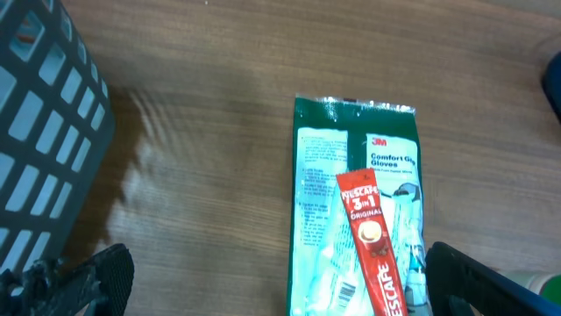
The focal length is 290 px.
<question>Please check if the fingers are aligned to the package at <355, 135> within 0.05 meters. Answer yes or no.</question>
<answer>No.</answer>
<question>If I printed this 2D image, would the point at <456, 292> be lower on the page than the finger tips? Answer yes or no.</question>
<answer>Yes.</answer>
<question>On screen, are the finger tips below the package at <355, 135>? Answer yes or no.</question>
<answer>Yes.</answer>
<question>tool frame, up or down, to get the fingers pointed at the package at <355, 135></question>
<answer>Down.</answer>
